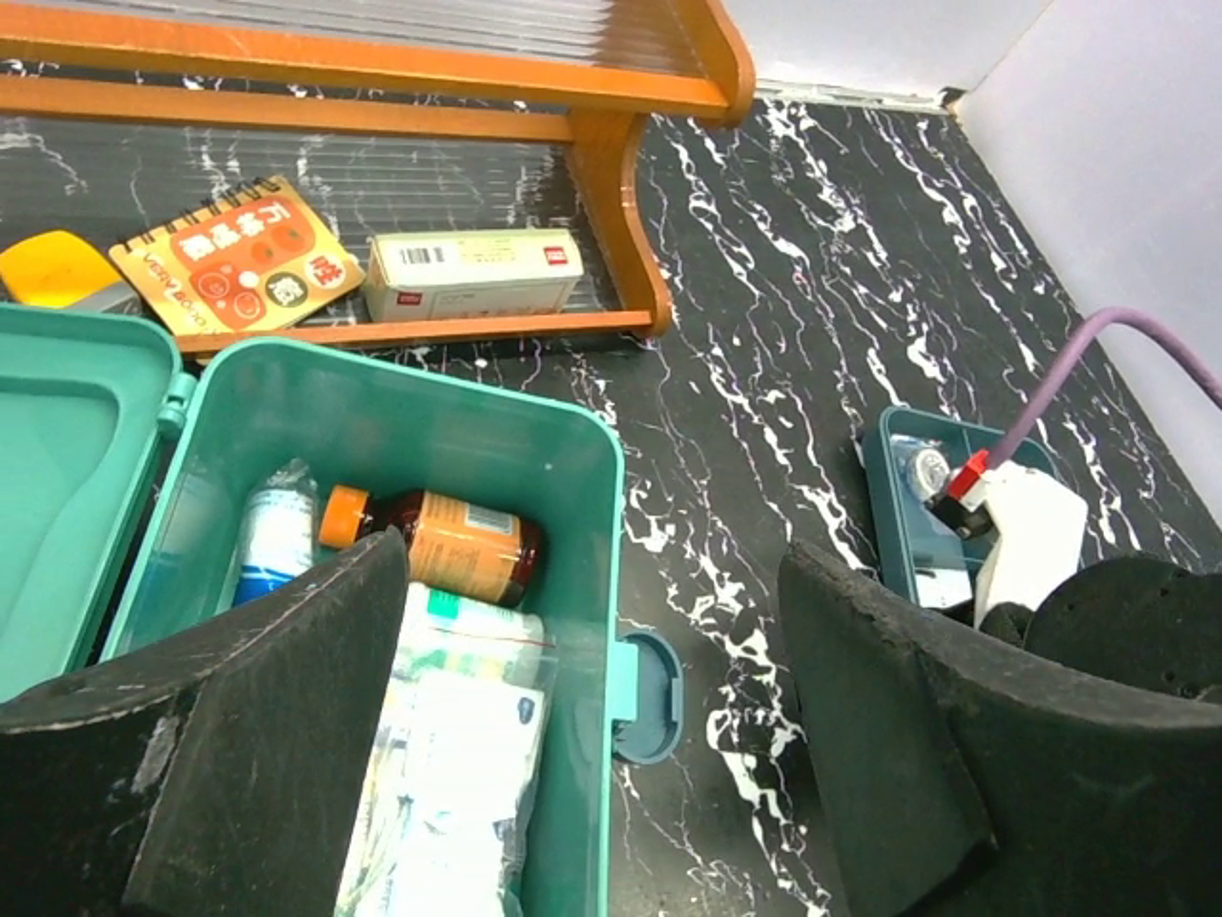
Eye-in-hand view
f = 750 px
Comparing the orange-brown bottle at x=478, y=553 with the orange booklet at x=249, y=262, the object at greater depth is the orange booklet.
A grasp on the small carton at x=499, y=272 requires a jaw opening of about 4.5 cm.
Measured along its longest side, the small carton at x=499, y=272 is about 11.7 cm.
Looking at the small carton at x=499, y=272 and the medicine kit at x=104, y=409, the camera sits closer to the medicine kit.
